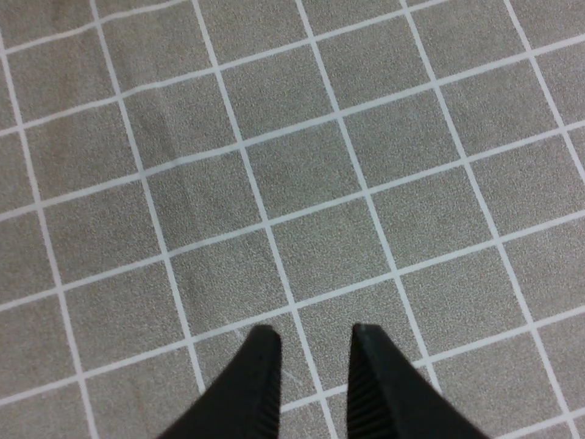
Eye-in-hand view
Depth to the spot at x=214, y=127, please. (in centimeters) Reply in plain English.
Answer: Measured from the camera, the spot at x=214, y=127 is 25.9 cm away.
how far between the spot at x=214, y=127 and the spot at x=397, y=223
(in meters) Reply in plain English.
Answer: The segment joining the spot at x=214, y=127 and the spot at x=397, y=223 has a length of 0.096 m.
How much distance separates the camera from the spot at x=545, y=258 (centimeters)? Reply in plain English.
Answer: Seen from the camera, the spot at x=545, y=258 lies at a depth of 24.2 cm.
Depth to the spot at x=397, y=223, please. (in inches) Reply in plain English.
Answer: From the viewpoint of this photo, the spot at x=397, y=223 is 9.7 in away.
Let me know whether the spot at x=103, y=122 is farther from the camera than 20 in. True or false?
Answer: false
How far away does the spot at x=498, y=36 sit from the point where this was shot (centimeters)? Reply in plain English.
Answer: Along the camera's viewing axis, the spot at x=498, y=36 is 26.2 cm out.
